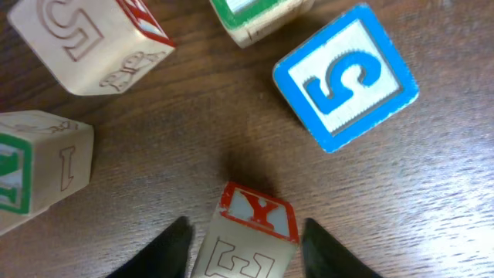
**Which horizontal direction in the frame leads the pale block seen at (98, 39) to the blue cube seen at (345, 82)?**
Right

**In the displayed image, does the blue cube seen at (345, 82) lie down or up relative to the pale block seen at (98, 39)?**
Down

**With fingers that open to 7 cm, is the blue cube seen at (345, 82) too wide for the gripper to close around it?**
No

